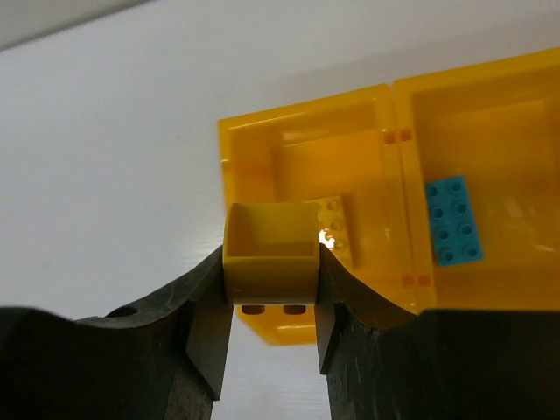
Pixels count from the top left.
Splitting the image down the middle, would the right piece hold more or less of the blue brick @ [452, 220] than the left piece? Return JSON.
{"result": "more"}

If they were exactly equal in size, which would fill less of the frame: the yellow brick @ [338, 230] or the yellow lego @ [271, 248]? Return JSON.
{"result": "the yellow brick"}

If a portrait-mode effect kept the foreground crisp and blurred the background, which of the yellow lego @ [271, 248] or the yellow brick @ [338, 230] would end up sharper? Return JSON.
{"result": "the yellow lego"}

Packing a shelf left to right in the order shown in the photo, does the blue brick @ [452, 220] go in after or before the yellow brick @ [338, 230]? Return JSON.
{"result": "after"}

